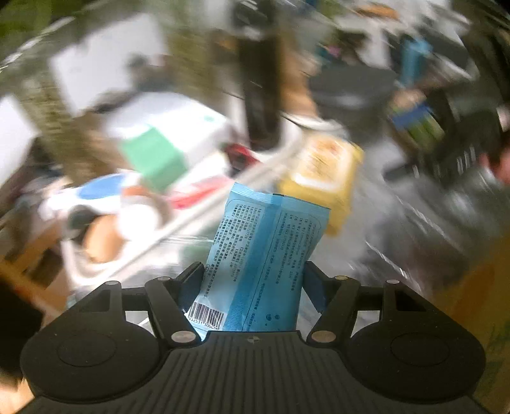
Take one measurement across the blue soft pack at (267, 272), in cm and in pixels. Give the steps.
True span ≈ 5.9 cm
Opposite edges: (208, 254), (302, 283)
Span in pixels = √((302 - 208)² + (283 - 254)²) = 98 px
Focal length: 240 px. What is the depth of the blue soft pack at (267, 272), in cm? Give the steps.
Distance = focal length × true span / span in pixels = 240 × 5.9 / 98 = 14.4 cm
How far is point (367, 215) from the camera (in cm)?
29.3
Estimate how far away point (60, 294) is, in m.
0.44
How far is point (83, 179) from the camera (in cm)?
33.6
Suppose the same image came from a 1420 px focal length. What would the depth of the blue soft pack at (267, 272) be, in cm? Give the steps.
Distance = focal length × true span / span in pixels = 1420 × 5.9 / 98 = 85.5 cm
